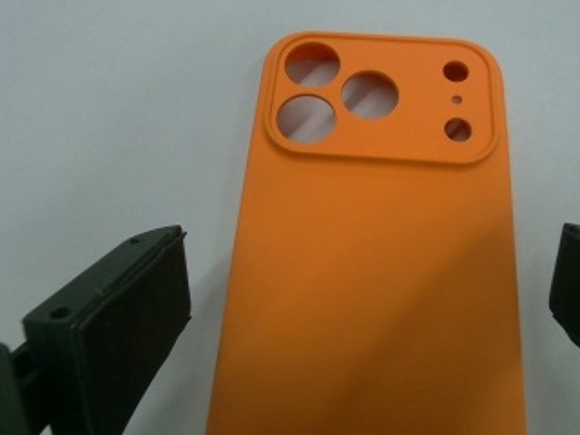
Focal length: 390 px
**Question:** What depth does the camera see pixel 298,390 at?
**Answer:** 94 millimeters

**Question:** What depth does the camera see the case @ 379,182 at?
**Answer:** 108 millimeters

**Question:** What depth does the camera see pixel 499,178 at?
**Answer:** 105 millimeters

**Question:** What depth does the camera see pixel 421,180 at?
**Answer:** 107 millimeters

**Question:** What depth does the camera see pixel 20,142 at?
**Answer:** 139 millimeters

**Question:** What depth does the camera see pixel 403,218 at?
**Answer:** 104 millimeters

